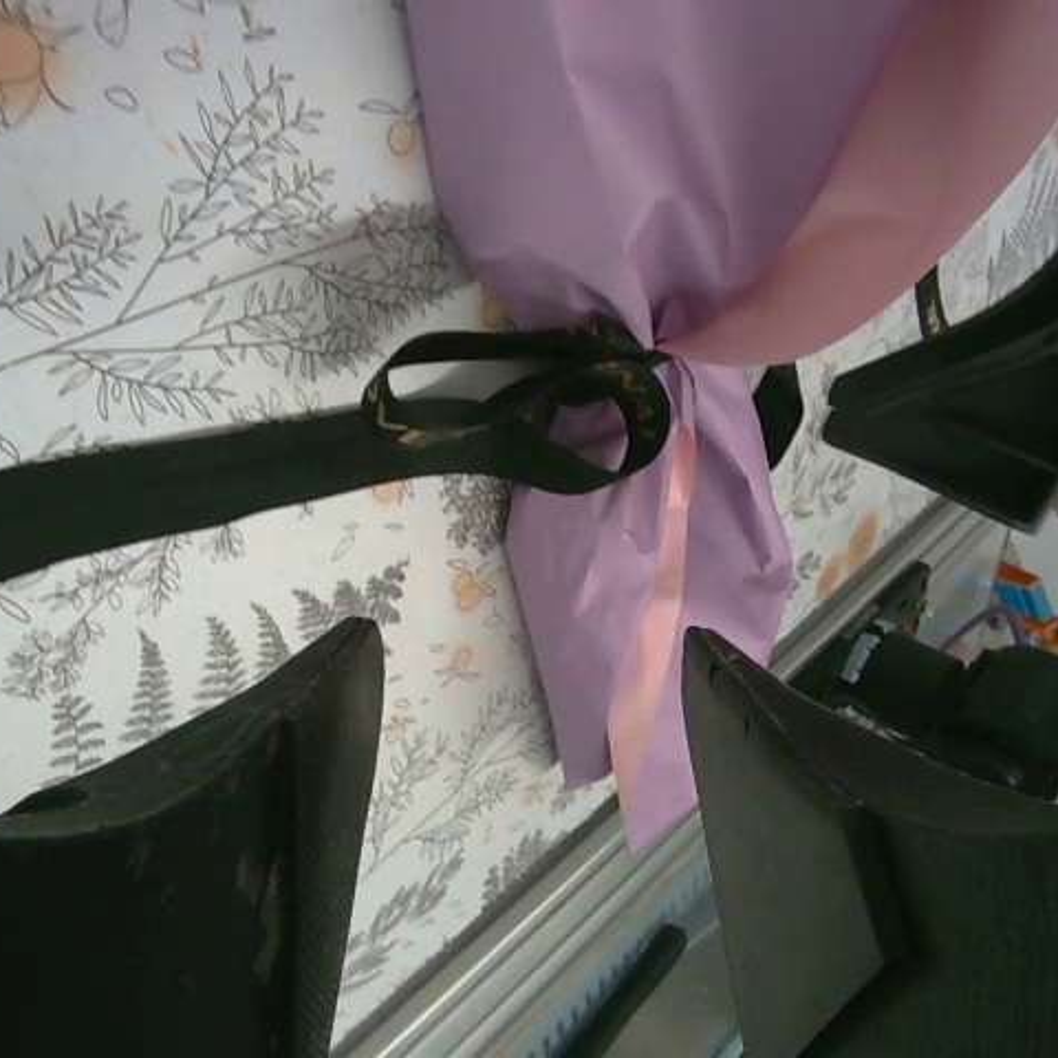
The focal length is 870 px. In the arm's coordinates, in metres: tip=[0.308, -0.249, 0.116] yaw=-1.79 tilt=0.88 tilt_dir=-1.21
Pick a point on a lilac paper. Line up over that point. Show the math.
Lilac paper: at (583, 552)
Going straight down, the gripper lands at: (235, 483)
Error right in the image ≈ 0.093 m
Error up in the image ≈ -0.040 m
Image right, in the arm's axes = (cos(yaw), sin(yaw)) = (cos(-1.79), sin(-1.79)) = (-0.217, -0.976)
Image up, in the arm's axes = (-sin(yaw), cos(yaw)) = (0.976, -0.217)
Move = error right × image right + error up × image up = 0.093 × (-0.217, -0.976) + (-0.040) × (0.976, -0.217) = (-0.059, -0.082) m
Goal = tip + move = (0.308, -0.249) + (-0.059, -0.082) = (0.249, -0.331) m
Length of the move = √((-0.059)² + (-0.082)²) = 0.101 m
Lined up before moving (within 0.02 m)? 0.101 ≥ 0.02, so no
